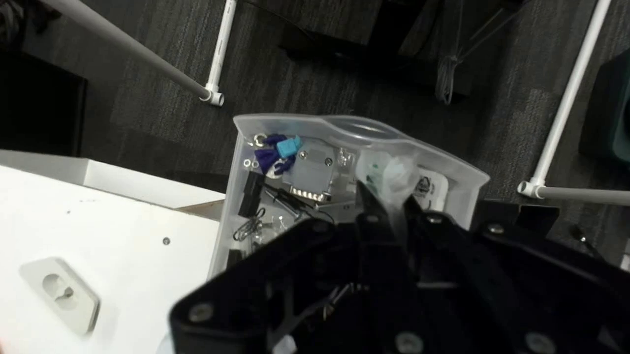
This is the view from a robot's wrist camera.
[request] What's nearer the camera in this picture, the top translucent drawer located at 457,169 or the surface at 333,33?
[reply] The top translucent drawer located at 457,169
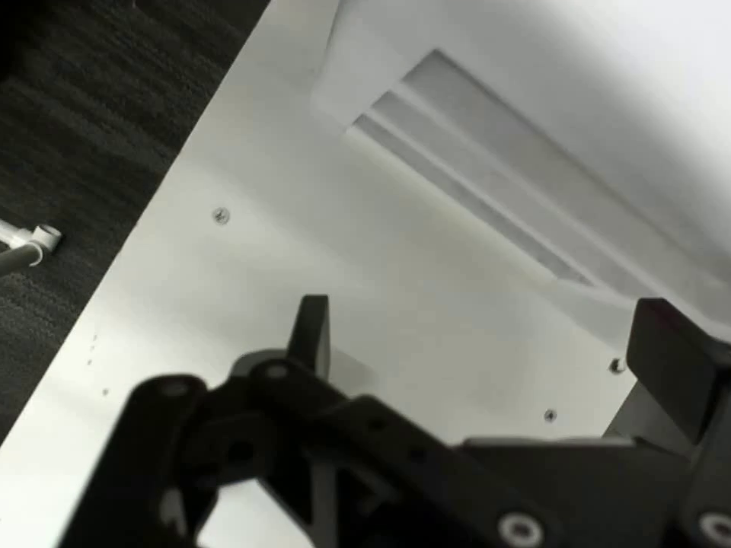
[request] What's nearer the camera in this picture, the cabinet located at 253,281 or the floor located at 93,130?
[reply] The cabinet
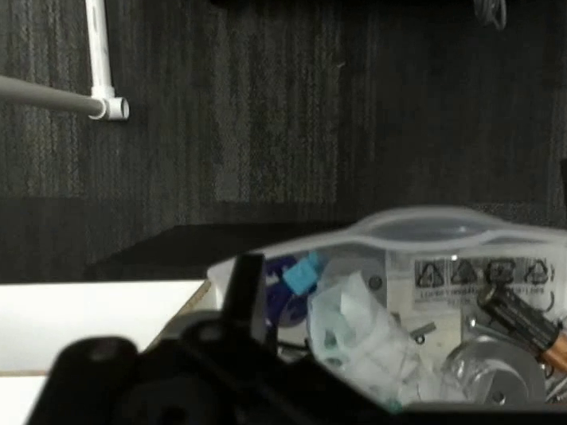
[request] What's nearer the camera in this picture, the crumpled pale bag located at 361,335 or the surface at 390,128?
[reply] The crumpled pale bag located at 361,335
